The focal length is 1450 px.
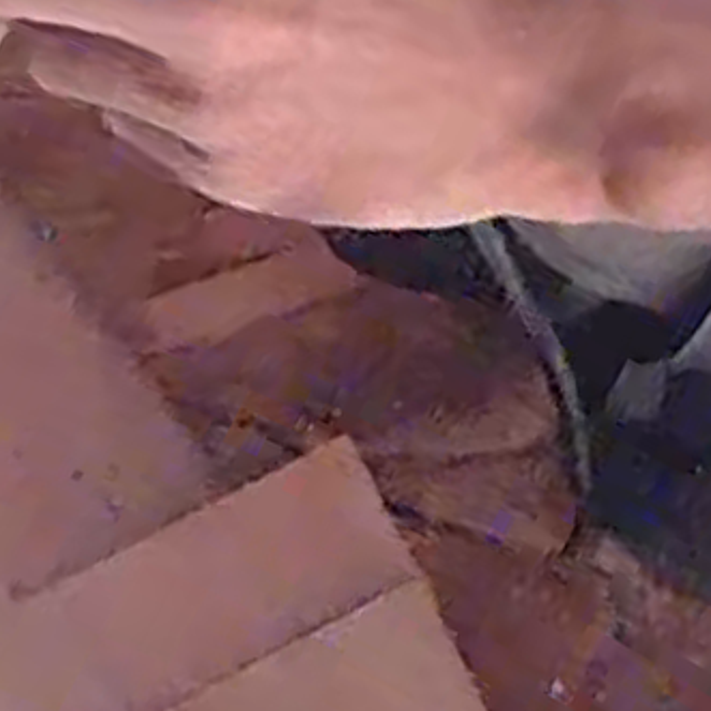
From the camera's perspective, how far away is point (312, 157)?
11.31 inches

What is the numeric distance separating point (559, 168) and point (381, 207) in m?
0.038

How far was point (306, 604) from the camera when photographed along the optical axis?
49.4 cm

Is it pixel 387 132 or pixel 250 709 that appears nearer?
pixel 387 132

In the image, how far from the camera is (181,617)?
0.497m

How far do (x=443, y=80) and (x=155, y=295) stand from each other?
27.2cm

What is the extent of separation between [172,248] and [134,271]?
17 mm

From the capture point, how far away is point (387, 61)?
0.892 feet

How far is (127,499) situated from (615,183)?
0.289 metres

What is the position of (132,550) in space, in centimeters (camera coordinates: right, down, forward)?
(-7.6, 6.7, 51.2)

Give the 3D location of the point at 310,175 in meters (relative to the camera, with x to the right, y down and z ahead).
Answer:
(-0.009, -0.036, 0.290)

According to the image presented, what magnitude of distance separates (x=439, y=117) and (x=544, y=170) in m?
0.023

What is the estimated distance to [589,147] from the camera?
0.277m

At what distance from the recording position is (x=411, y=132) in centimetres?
28.1

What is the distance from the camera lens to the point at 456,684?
49.1 centimetres

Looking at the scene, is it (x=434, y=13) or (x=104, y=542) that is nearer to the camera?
(x=434, y=13)

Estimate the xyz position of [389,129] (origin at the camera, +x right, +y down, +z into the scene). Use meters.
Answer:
(0.007, -0.044, 0.281)

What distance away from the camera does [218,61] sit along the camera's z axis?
10.71 inches

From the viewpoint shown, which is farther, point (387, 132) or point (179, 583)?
point (179, 583)

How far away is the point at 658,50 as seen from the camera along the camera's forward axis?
0.268 m
